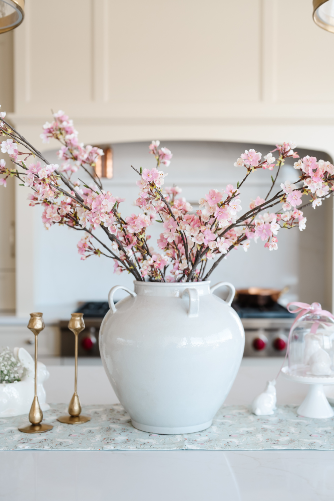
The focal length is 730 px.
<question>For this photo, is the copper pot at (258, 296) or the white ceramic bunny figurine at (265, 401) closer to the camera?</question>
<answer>white ceramic bunny figurine</answer>
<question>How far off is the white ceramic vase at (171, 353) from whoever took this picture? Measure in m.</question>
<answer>1.418</answer>
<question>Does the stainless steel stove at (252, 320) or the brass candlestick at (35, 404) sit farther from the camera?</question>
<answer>stainless steel stove</answer>
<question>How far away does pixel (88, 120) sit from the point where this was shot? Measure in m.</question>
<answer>3.261</answer>
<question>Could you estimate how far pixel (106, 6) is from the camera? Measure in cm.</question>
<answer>324.9</answer>
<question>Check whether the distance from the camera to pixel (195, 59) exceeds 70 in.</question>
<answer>yes</answer>
